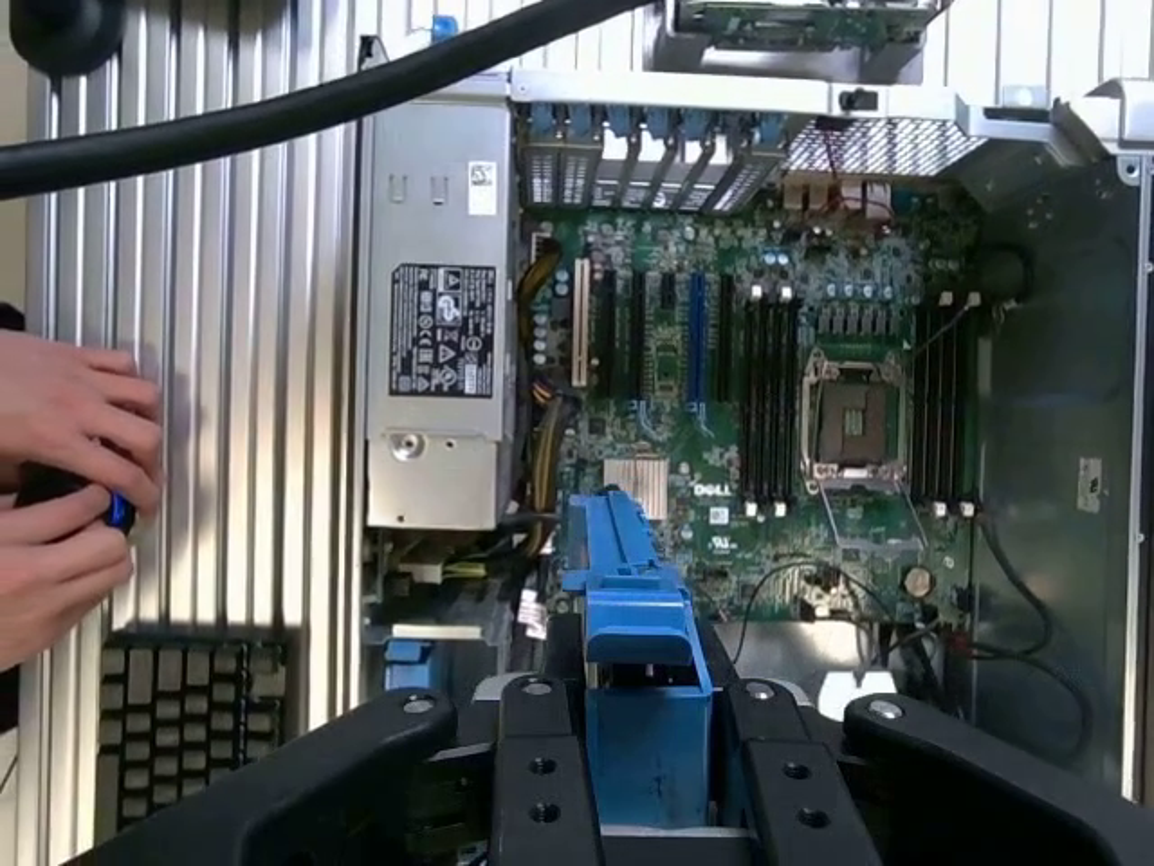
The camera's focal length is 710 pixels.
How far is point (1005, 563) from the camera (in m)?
0.477
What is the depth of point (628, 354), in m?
0.498
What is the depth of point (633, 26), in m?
0.513
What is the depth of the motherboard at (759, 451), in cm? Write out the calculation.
True span ≈ 29.0 cm
Endpoints: (752, 212), (765, 618)
Span in the image = √((765 − 752)² + (618 − 212)²) = 406 px
Distance = focal length × true span ÷ span in the image = 710 × 29.0 ÷ 406 = 50.7 cm
